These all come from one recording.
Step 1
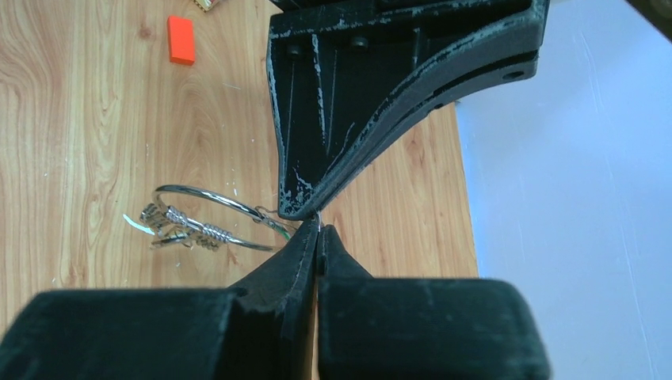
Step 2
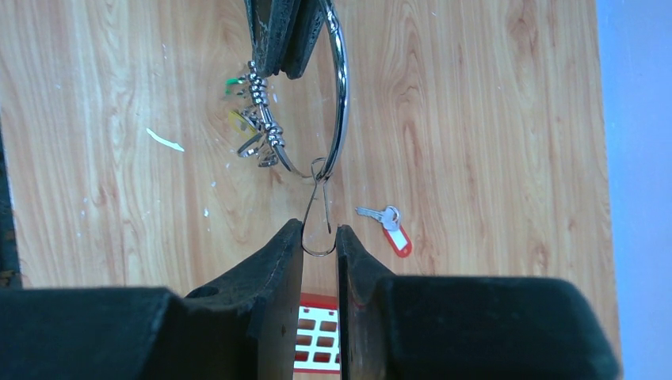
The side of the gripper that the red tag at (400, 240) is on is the right.
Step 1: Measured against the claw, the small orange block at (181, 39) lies left.
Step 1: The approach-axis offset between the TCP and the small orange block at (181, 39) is 287 mm.
